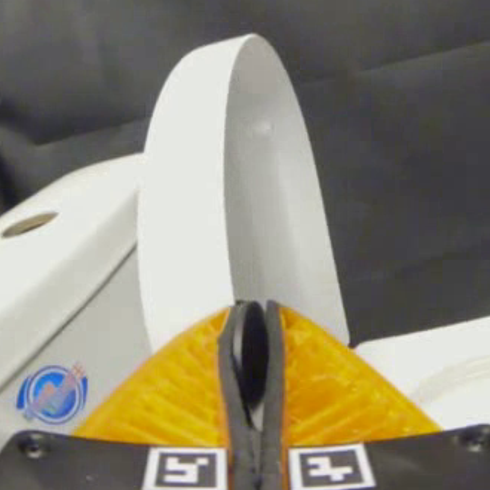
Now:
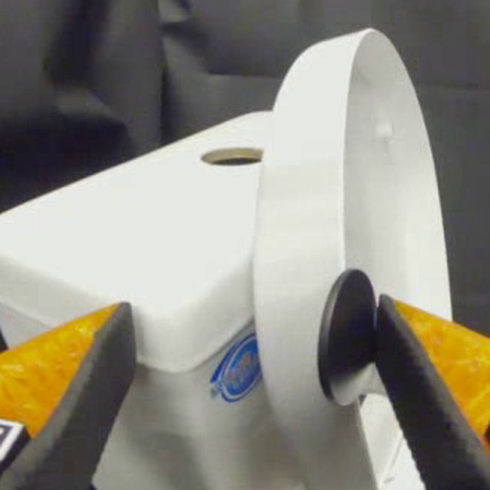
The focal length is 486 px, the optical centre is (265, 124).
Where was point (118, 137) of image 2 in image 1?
out of view
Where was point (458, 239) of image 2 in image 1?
[336, 231]
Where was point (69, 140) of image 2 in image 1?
out of view
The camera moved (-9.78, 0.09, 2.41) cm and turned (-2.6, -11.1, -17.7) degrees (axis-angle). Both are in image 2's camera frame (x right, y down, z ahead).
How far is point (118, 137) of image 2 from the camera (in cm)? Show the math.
In image 1: out of view, so can't triangulate
Depth ~ 44.4 cm
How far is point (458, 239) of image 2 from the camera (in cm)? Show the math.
In image 1: (336, 231)
Lens distortion: too large to triangulate
Depth ~ 64.0 cm
